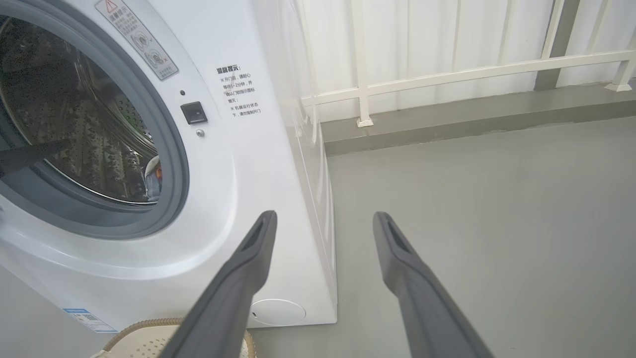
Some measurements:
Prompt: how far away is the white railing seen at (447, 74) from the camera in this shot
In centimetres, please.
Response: 94.6 centimetres, roughly.

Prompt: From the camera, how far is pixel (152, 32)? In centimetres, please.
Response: That's 21.1 centimetres.

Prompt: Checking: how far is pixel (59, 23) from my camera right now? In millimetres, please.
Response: About 202 millimetres.

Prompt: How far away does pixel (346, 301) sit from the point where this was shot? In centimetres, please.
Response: Estimated at 50.1 centimetres.

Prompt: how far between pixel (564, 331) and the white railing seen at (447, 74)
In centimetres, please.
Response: Close to 88.5 centimetres.

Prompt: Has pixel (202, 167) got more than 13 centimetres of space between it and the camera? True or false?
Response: True

